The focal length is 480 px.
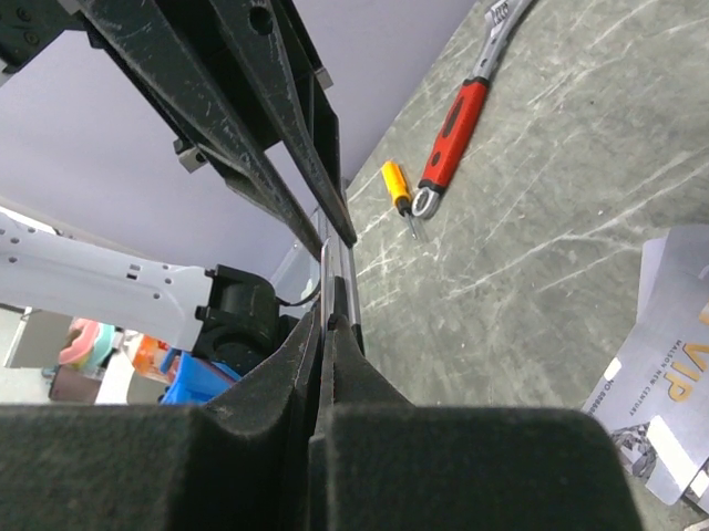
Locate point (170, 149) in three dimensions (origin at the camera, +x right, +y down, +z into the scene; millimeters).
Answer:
(-251, -157, 646)

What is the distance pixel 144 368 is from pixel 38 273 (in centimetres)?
60.9

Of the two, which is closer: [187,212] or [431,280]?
[431,280]

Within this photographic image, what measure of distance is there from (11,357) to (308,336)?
97.0 cm

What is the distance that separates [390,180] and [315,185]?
0.353 meters

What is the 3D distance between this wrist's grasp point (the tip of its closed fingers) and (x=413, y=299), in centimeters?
27.8

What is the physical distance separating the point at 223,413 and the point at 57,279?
14.87 inches

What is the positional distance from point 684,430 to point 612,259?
9.8cm

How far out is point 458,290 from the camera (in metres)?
0.372

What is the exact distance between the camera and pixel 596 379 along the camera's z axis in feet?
0.804

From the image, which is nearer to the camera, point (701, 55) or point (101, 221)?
point (701, 55)

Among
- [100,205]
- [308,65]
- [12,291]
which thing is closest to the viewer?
[308,65]

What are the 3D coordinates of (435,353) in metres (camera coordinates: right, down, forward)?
(0.061, 0.067, 0.366)

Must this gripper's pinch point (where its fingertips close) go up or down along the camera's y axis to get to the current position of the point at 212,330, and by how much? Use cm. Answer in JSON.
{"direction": "down", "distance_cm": 3.8}

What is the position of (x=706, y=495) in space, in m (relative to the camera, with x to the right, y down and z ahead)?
(0.131, 0.085, 0.180)

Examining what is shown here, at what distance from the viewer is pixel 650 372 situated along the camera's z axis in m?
0.212

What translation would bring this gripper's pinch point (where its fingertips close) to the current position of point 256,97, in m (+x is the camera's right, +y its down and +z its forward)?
(-0.026, -0.078, 0.021)

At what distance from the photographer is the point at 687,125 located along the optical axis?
0.250m

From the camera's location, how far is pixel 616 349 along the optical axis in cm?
24.2

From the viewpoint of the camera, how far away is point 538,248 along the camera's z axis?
31.2 centimetres

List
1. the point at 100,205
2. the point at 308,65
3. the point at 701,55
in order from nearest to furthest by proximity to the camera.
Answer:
1. the point at 308,65
2. the point at 701,55
3. the point at 100,205

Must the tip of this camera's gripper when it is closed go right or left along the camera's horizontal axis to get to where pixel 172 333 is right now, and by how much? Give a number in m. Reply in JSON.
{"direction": "left", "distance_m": 0.150}

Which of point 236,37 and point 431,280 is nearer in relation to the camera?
point 236,37

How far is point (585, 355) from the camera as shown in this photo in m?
0.256

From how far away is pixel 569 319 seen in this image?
27.2 centimetres

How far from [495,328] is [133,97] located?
0.527 m

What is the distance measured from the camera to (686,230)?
0.739 feet
